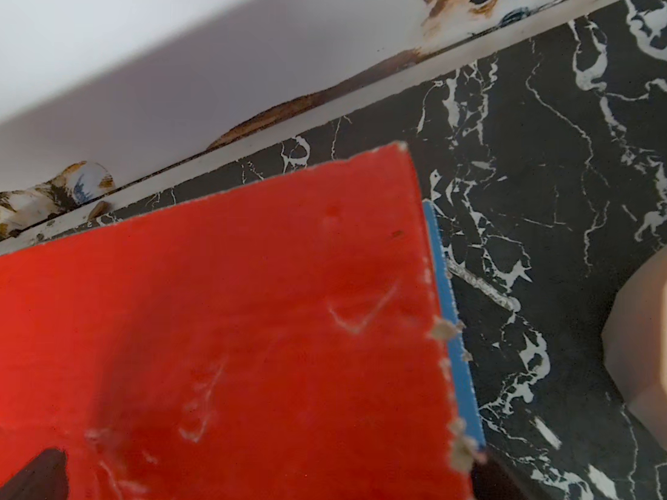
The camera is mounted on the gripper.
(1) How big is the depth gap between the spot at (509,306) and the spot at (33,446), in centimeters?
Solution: About 19.1 centimetres.
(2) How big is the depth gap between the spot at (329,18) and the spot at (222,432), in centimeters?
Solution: About 20.8 centimetres.
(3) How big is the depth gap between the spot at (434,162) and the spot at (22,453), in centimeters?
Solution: About 21.7 centimetres.
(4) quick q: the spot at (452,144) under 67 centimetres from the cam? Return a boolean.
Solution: True
